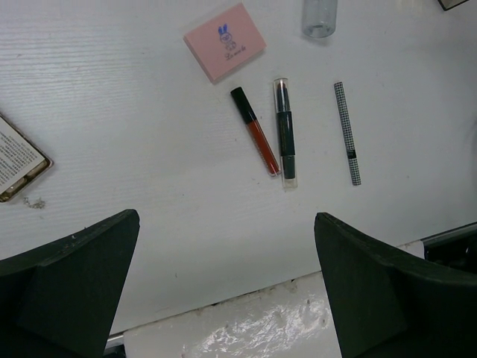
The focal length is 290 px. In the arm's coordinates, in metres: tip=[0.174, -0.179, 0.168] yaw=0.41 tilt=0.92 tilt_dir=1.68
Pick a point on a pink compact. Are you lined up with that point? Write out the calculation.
Pink compact: pixel (226, 41)
Spot straight below the gripper: (175, 196)
Gap right in the picture ≈ 0.049 m
Gap up in the picture ≈ 0.160 m
Picture right, in the arm's axes = (cos(yaw), sin(yaw)) = (cos(0.41), sin(0.41)) = (0.917, 0.399)
Picture up, in the arm's axes = (-sin(yaw), cos(yaw)) = (-0.399, 0.917)
Move = gap right × picture right + gap up × picture up = 0.049 × (0.917, 0.399) + 0.160 × (-0.399, 0.917) = (-0.019, 0.166) m
Target = tip + move = (0.174, -0.179) + (-0.019, 0.166) = (0.155, -0.013) m
Distance to move = √((-0.019)² + 0.166²) = 0.167 m
Lined up (within 0.02 m)? 0.167 ≥ 0.02, so no
